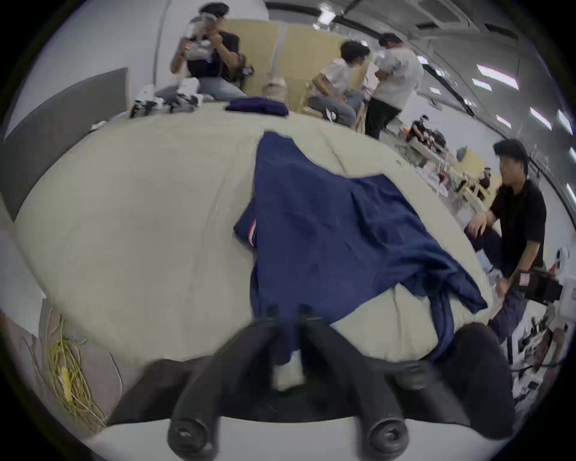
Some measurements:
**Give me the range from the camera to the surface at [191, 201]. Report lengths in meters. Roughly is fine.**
0.24m

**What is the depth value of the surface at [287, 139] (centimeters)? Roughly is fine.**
46cm

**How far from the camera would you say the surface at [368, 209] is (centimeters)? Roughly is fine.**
27cm

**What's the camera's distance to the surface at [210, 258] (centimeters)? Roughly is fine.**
19cm

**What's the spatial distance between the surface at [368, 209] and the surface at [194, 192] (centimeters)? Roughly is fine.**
30cm

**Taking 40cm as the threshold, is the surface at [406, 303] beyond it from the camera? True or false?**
false

